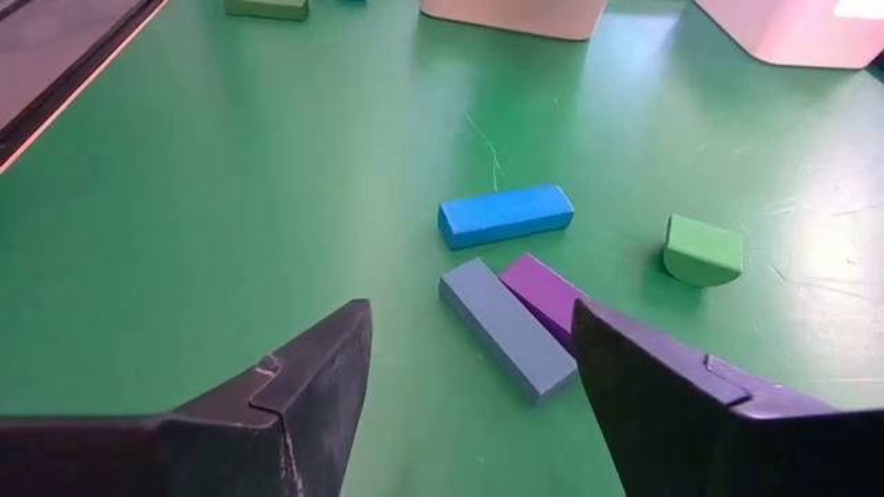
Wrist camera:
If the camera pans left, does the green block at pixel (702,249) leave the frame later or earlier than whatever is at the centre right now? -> earlier
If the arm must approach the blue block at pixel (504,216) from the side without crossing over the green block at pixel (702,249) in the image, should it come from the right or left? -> left
